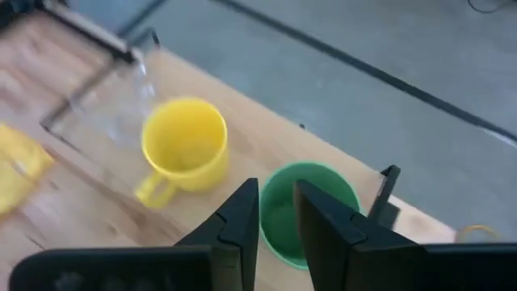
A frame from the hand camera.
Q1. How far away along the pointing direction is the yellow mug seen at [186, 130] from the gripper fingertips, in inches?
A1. 8.1

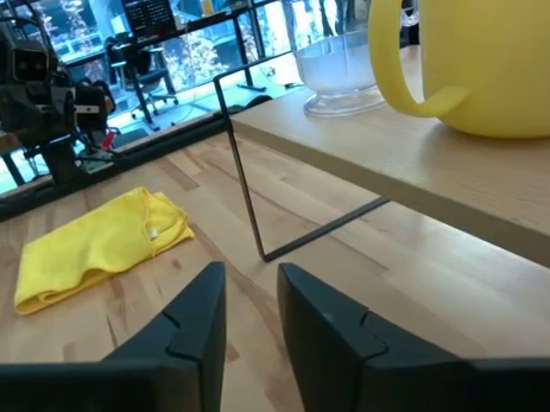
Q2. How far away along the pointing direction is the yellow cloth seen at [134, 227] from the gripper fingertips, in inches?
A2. 14.0

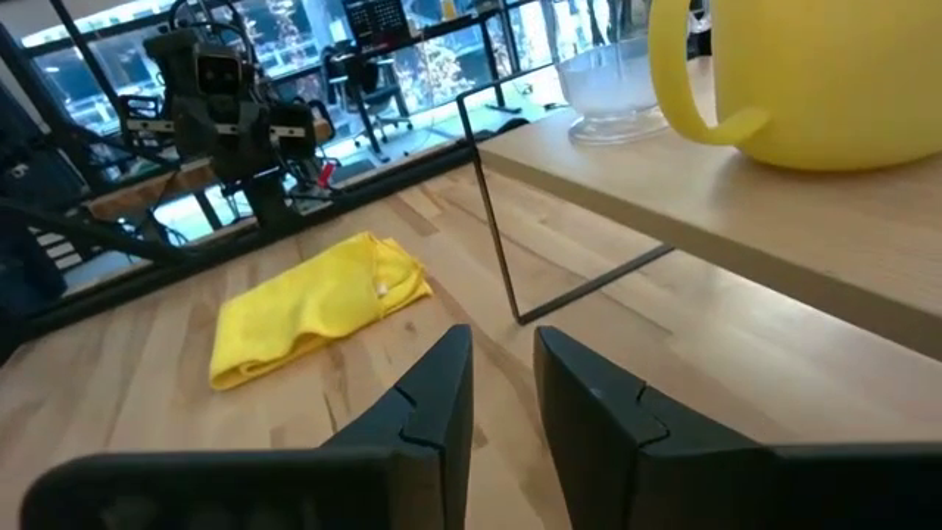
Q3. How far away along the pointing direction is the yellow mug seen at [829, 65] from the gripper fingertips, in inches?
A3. 2.0

